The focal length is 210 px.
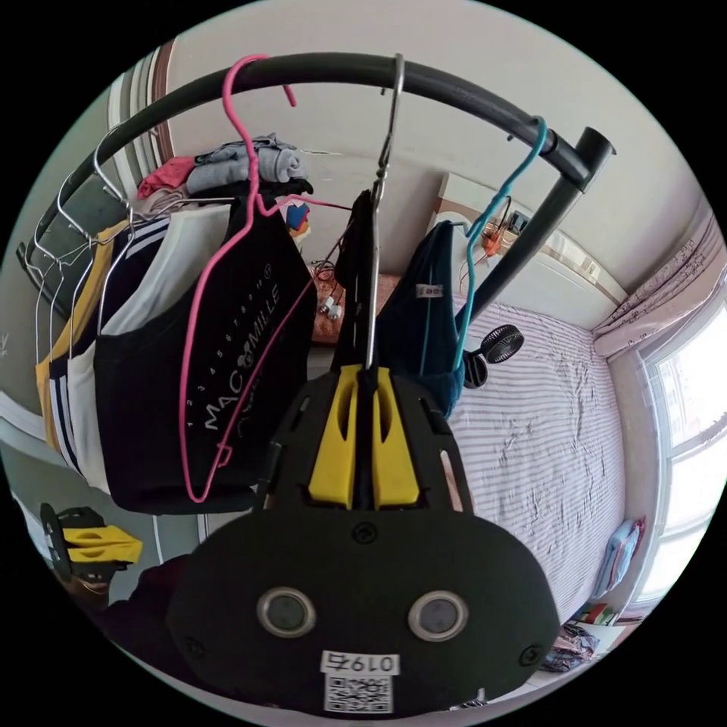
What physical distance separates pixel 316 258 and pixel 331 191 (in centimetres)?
41.7

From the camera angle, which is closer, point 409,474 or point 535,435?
point 409,474

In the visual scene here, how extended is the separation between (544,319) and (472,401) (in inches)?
41.20

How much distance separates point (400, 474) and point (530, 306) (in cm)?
170.0

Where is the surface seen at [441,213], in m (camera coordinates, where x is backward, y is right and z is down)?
(-0.798, 0.366, -0.728)

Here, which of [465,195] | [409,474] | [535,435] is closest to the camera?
[409,474]

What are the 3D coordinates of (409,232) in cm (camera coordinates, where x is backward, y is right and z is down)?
(-98.3, 24.3, -73.0)

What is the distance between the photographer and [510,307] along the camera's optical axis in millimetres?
1206

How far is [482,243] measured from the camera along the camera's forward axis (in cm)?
85.6

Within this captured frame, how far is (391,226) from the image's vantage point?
96.7 centimetres

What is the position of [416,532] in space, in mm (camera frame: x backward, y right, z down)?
(-44, 14, 42)

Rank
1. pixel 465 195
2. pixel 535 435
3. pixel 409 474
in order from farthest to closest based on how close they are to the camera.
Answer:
pixel 535 435
pixel 465 195
pixel 409 474

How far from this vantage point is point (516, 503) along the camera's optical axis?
77.1 centimetres

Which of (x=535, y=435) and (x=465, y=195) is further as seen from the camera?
(x=535, y=435)

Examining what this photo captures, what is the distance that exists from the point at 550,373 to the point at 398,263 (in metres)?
1.220

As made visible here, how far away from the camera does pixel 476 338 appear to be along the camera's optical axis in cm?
107.3

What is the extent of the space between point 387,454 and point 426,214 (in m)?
1.182

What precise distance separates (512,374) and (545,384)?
31.0cm

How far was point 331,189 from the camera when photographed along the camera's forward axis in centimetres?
78.2

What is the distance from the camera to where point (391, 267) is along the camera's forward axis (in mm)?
1211

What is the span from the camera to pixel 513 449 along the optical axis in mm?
878

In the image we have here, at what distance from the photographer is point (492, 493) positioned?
79.1 cm
